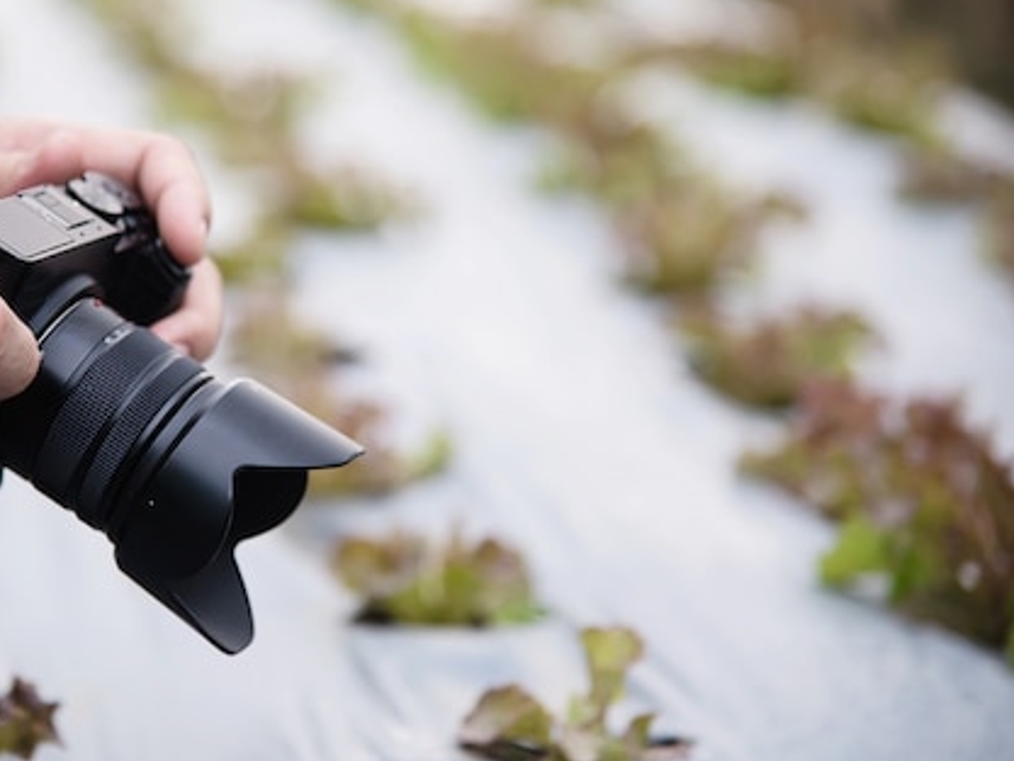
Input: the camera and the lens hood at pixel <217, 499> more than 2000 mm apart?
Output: no
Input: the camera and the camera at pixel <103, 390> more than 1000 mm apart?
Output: no
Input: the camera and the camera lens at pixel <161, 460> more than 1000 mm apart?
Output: no
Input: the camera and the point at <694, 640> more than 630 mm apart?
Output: yes
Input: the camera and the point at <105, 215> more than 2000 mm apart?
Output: no
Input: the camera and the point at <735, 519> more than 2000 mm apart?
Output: no
